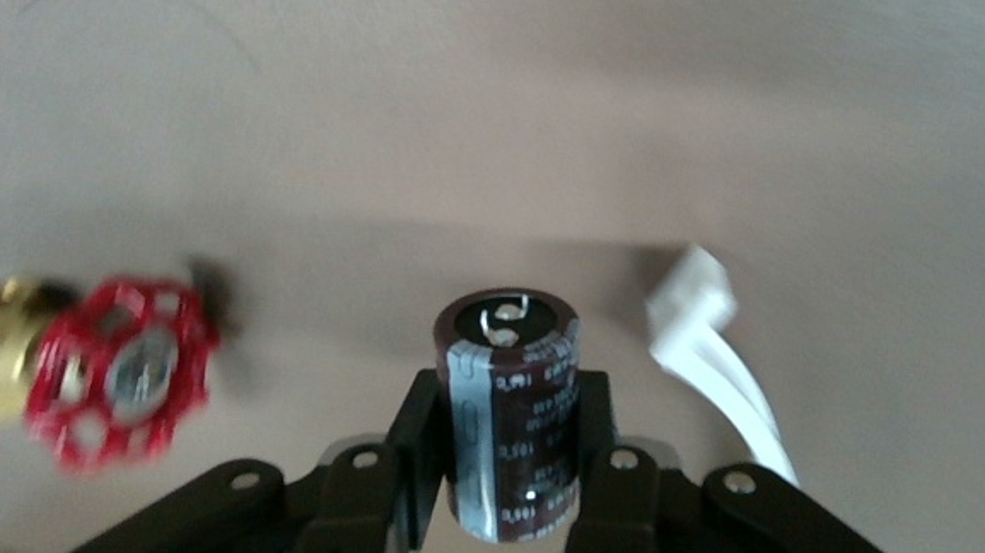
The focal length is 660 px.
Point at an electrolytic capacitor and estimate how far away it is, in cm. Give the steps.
Position in the image: (511, 422)
Edge pixels: (505, 289), (511, 541)
Size in pixels = √((511 − 505)² + (541 − 289)²) = 252 px
Real size ≈ 5.1 cm
Depth = focal length × real size ÷ size in pixels = 660 × 5.1 ÷ 252 = 13.4 cm
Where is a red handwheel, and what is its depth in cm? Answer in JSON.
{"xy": [115, 372], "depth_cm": 16.7}
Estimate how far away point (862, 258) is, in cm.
18.8
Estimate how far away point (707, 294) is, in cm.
16.7
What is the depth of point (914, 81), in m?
0.17
